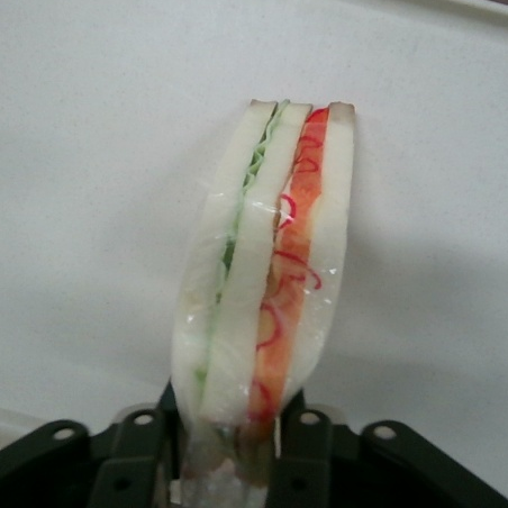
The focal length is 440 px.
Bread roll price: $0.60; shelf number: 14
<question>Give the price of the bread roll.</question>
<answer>$0.60</answer>
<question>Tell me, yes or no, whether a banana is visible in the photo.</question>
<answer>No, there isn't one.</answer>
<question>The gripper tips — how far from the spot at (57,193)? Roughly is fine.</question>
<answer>5 inches.</answer>
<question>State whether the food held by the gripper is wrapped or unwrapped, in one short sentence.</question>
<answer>It is wrapped in clear plastic.</answer>
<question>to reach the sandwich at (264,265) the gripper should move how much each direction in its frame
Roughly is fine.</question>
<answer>0 inches to the right, 2 inches up and 1 inch back to reach the sandwich at (264,265).</answer>
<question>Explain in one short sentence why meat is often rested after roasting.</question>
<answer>Resting lets the juices settle so the meat stays moist when it is cut.</answer>
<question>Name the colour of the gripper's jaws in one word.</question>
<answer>Black</answer>
